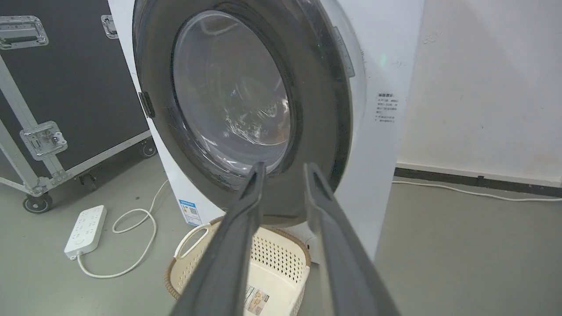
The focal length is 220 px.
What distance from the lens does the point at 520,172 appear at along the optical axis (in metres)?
0.750

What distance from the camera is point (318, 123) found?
275 mm

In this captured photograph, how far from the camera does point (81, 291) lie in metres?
0.592

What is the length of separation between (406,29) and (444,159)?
75.3 centimetres

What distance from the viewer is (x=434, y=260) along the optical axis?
0.594m

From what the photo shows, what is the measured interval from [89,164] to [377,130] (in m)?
1.219

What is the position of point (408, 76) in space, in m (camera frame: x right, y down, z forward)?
(0.182, -0.113, 0.300)

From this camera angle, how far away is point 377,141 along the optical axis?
0.361m

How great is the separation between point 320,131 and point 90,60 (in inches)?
45.72

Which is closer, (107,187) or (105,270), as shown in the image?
(105,270)

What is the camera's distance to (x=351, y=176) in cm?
41.2

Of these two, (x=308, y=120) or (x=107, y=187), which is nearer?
(x=308, y=120)

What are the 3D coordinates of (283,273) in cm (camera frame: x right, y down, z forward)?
(1.2, 31.7, 57.9)

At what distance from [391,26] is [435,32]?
56.6cm

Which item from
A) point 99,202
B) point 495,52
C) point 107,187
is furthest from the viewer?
point 107,187

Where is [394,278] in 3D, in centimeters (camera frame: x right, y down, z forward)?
(30.8, 32.8, 56.3)

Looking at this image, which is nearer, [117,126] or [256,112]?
[256,112]

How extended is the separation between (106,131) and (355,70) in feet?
3.893

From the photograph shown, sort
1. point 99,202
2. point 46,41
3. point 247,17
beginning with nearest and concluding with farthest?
point 247,17
point 46,41
point 99,202

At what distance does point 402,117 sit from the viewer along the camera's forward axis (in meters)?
0.328

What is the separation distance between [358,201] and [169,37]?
0.493 m

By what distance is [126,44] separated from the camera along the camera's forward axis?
0.478 metres

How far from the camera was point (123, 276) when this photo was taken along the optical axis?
62.8 cm
